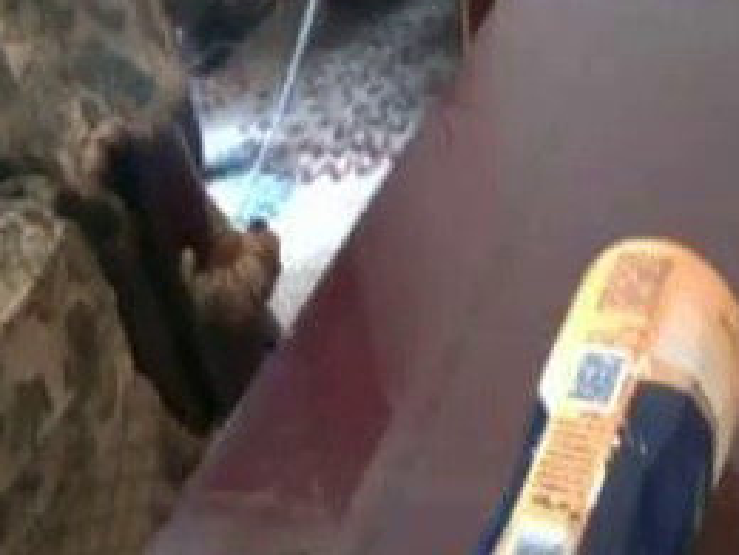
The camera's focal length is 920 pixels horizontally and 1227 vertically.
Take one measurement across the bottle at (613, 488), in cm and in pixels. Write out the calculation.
Physical span: about 5.7 cm
Edge pixels: (523, 448), (700, 526)
Span in the image = sqrt((700 - 523)^2 + (526 - 448)^2) = 193 px
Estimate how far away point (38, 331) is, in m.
0.72
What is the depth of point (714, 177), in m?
0.48
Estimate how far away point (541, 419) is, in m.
0.29
